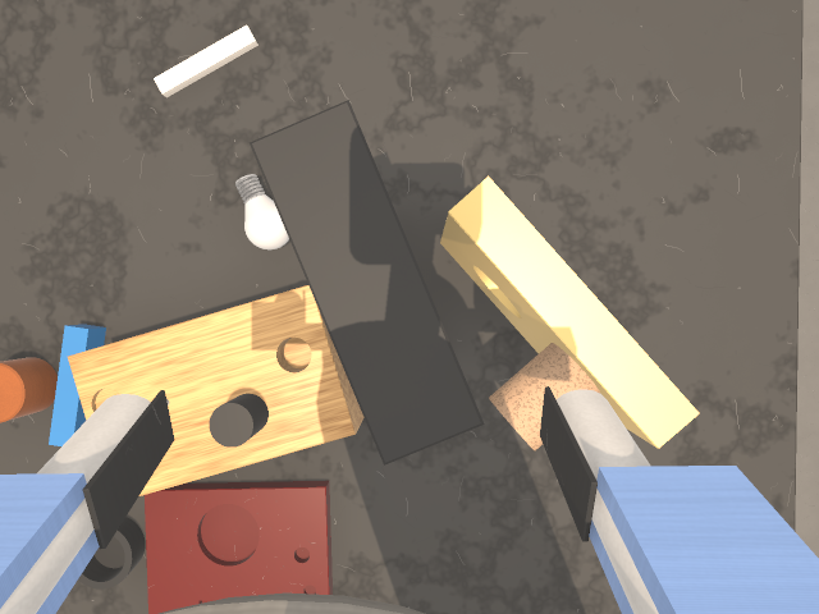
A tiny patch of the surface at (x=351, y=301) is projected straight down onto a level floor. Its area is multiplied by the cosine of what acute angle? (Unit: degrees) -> 0
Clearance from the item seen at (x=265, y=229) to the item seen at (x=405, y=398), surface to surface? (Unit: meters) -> 0.028
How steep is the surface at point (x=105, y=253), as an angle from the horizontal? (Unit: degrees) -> 0
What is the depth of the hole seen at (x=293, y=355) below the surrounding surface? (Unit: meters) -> 0.015
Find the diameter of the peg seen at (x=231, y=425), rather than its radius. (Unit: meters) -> 0.021
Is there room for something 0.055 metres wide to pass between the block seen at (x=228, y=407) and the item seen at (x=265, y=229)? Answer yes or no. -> no
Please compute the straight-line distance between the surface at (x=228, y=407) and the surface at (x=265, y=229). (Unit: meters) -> 0.102
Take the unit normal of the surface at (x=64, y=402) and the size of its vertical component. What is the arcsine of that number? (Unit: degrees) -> 90
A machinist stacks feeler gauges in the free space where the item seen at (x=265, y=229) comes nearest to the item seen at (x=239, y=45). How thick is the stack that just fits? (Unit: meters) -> 0.072
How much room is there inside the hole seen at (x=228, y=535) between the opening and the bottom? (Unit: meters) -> 0.005
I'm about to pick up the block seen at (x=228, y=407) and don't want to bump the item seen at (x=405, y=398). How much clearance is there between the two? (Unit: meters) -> 0.023
